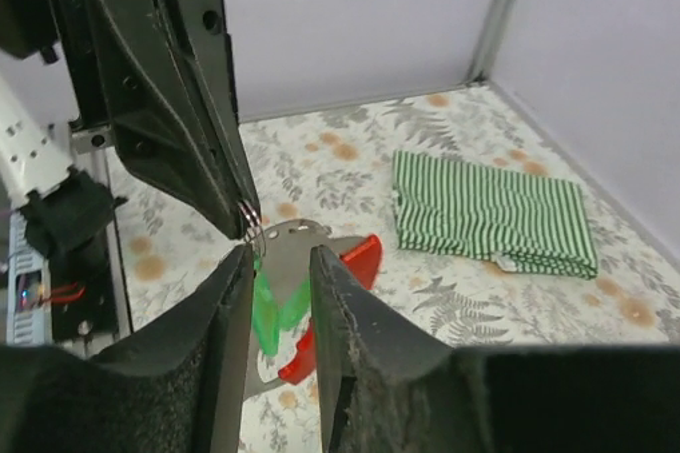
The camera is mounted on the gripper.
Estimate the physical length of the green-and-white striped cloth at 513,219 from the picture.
10.5 inches

